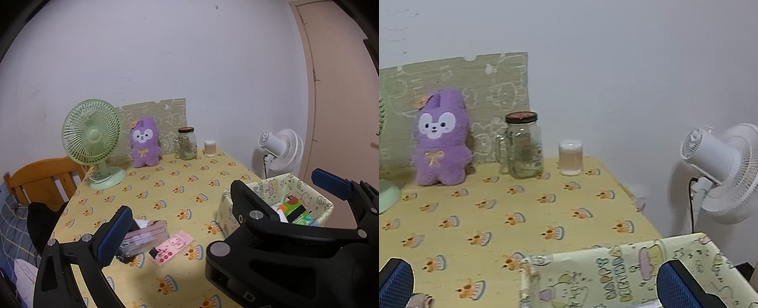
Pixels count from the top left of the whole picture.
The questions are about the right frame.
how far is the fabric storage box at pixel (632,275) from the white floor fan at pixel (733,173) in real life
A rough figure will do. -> I'd say 57 cm.
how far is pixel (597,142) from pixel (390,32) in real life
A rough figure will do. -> I'd say 62 cm.
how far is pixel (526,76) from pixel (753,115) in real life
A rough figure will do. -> I'd say 79 cm.
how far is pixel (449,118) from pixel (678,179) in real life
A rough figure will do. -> I'd say 71 cm.
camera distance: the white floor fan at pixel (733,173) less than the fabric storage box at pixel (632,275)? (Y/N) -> N
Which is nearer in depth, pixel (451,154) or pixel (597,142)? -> That's pixel (451,154).
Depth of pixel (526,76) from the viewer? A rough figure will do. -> The camera is 71 cm from pixel (526,76).
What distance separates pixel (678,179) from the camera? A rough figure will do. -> Around 91 cm.
